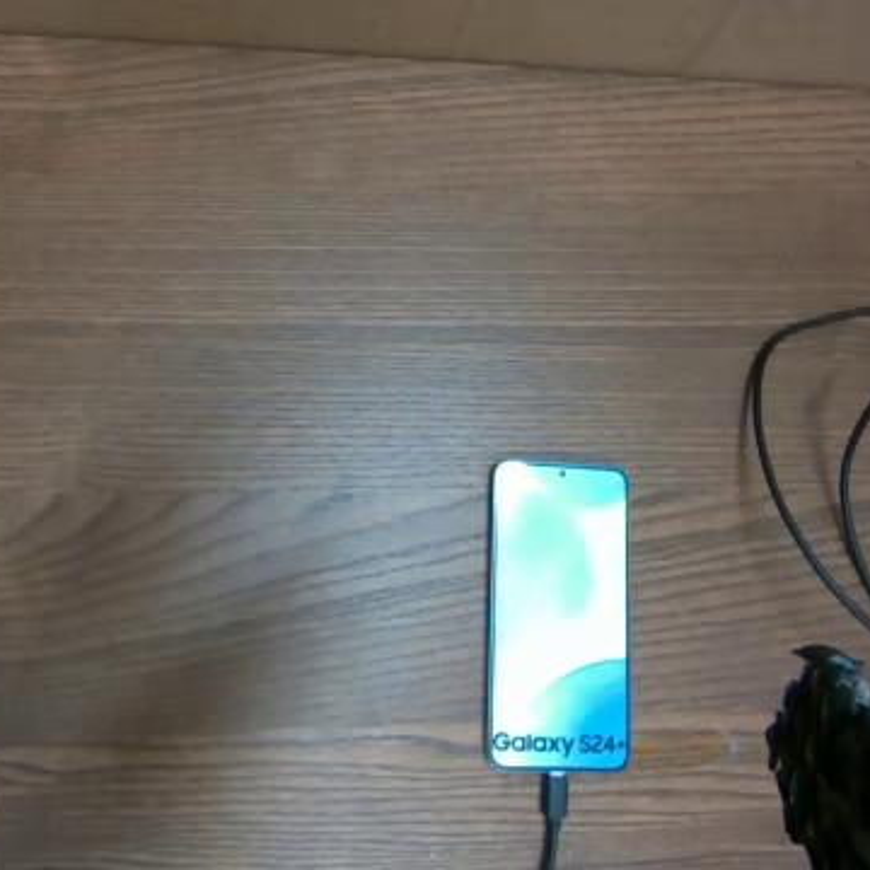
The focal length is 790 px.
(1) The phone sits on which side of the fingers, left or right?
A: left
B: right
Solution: B
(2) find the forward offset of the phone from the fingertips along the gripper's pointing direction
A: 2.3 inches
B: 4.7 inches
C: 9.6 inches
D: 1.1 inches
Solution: C
